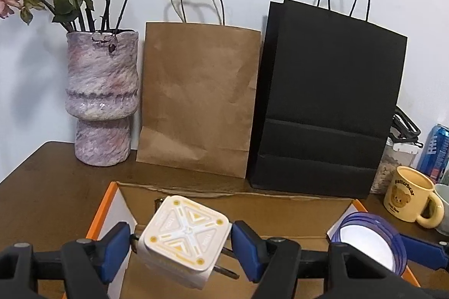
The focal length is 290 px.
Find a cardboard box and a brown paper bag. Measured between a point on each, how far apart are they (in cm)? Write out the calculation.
Cardboard box: pixel (306, 220), depth ≈ 36.2 cm
Brown paper bag: pixel (199, 69), depth ≈ 48.1 cm
Offset in the image plane ≈ 27.7 cm
Depth offset = 48.1 - 36.2 = 11.9 cm
Distance = sqrt(offset in the image plane^2 + depth offset^2) = sqrt(27.7^2 + 11.9^2) = 30.1 cm
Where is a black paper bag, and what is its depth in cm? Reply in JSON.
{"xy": [329, 73], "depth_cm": 41.4}
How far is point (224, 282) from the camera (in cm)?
30.0
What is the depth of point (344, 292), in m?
0.060
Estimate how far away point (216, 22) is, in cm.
49.6
